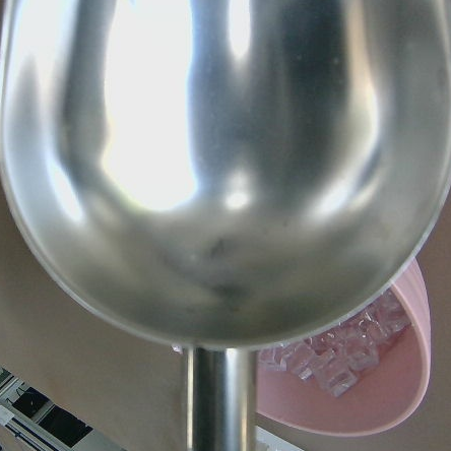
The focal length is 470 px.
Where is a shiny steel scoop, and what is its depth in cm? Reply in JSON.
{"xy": [226, 169], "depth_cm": 15.5}
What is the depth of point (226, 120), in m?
0.15
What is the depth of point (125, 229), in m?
0.15
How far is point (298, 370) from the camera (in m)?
0.36
